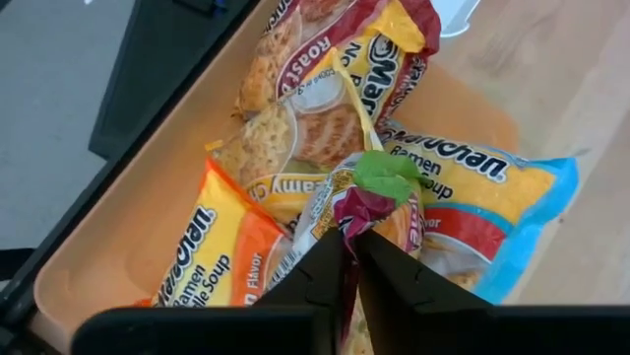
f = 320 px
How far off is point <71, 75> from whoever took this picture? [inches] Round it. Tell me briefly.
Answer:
The camera is separated from point <71, 75> by 42in.
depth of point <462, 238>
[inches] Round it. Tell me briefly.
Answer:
The z-distance from the camera to point <462, 238> is 6in.
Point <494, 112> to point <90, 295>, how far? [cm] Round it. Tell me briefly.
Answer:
In the real scene, point <494, 112> and point <90, 295> are separated by 33cm, point to point.
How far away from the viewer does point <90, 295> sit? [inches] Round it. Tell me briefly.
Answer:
The z-distance from the camera to point <90, 295> is 8in.
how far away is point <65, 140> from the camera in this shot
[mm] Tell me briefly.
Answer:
Looking through the camera, point <65, 140> is about 1044mm away.
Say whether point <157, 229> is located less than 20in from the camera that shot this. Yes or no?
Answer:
yes
